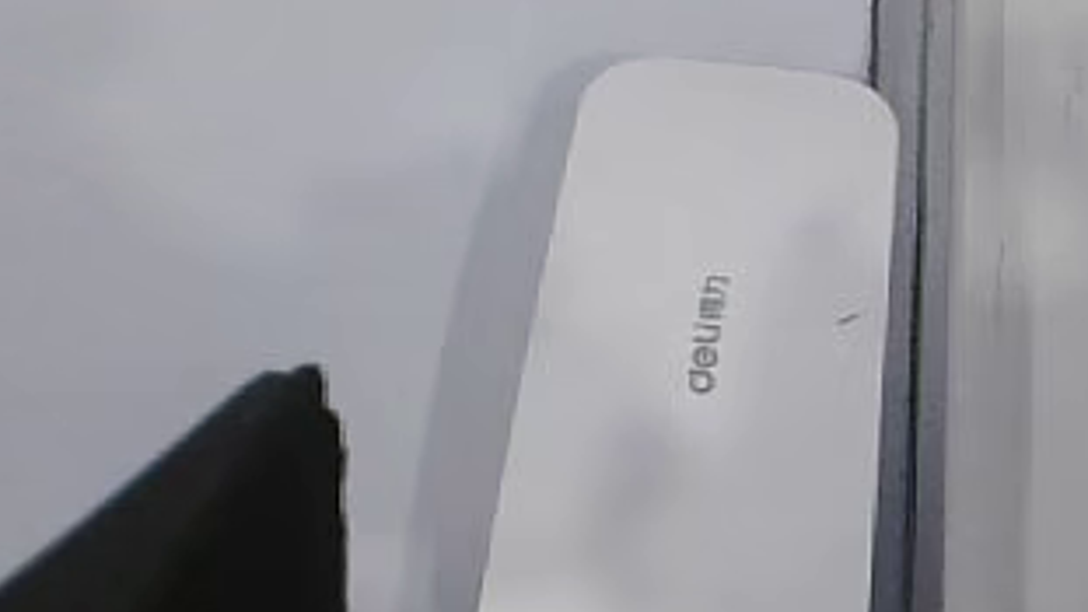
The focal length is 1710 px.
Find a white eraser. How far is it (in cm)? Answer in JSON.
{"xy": [697, 421], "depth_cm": 28.3}
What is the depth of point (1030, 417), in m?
0.329
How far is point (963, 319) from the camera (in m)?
0.341
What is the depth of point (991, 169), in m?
0.362
